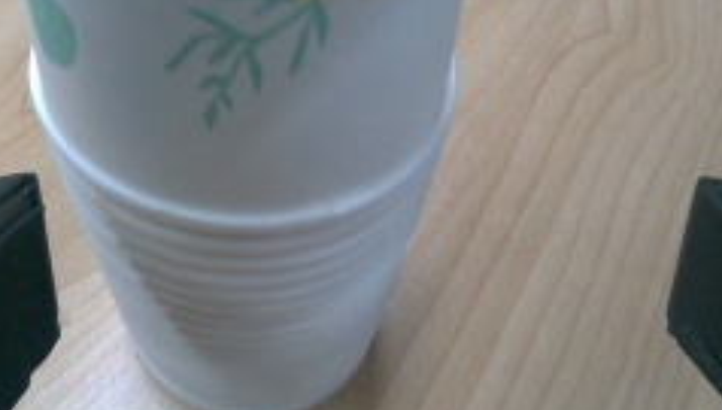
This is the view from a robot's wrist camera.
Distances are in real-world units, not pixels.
Report the point-to-point distance between the spot at pixel 244,31 and the spot at pixel 535,113. 19.3 cm
Report the point-to-point distance between the spot at pixel 414,156 and the spot at pixel 532,19. 19.9 cm
Report the point-to-point distance between the spot at pixel 511,208 and the spot at pixel 122,356. 13.0 cm
the spot at pixel 511,208 further than 10 cm from cam
(Y/N) Y
Depth estimate for the spot at pixel 414,156, please. 10.3 cm
what depth is the spot at pixel 602,271 at 21.3 cm
If I'm looking through this camera, how far away is the spot at pixel 535,113? 24.8 cm
Which one is deeper in the image, the spot at pixel 244,31 or the spot at pixel 122,356? the spot at pixel 122,356
